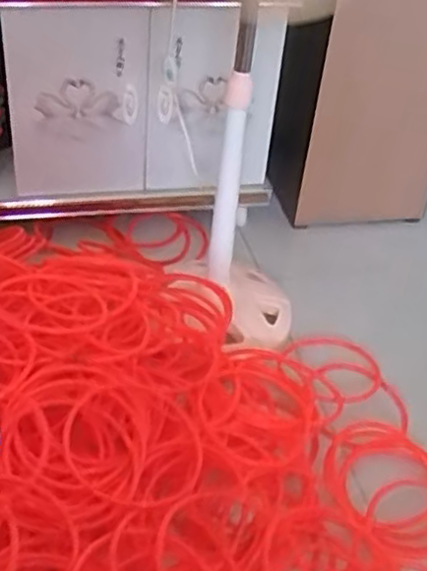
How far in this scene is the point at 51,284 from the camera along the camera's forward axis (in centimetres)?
108.2

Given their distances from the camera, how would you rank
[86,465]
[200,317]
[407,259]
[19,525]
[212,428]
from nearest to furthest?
[19,525]
[86,465]
[212,428]
[200,317]
[407,259]

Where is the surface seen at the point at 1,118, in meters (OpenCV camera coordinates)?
(-0.397, -0.312, 1.286)

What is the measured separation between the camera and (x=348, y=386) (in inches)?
46.48

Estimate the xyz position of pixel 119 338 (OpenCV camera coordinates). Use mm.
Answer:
(-143, 79, 1060)

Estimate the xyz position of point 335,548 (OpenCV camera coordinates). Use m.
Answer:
(0.154, 0.331, 0.901)

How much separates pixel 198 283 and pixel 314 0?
486 mm

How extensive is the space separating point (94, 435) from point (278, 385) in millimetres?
340

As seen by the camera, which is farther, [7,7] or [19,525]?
[7,7]

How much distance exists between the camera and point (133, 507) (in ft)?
2.654

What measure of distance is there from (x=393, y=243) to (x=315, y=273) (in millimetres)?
178

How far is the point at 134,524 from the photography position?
2.666ft

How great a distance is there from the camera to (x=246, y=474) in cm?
91.0

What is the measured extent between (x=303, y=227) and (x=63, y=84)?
59.6 cm

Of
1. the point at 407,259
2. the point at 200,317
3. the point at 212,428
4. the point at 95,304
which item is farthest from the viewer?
the point at 407,259

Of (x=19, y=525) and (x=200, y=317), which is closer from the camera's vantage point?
(x=19, y=525)

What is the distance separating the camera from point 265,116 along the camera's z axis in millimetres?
1295

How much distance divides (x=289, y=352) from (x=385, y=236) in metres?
0.451

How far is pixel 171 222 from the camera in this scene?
1437 mm

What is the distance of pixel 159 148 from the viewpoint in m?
1.315

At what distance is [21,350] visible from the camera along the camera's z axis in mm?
980

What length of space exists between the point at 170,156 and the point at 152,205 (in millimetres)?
123

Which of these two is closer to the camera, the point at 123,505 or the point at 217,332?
the point at 123,505
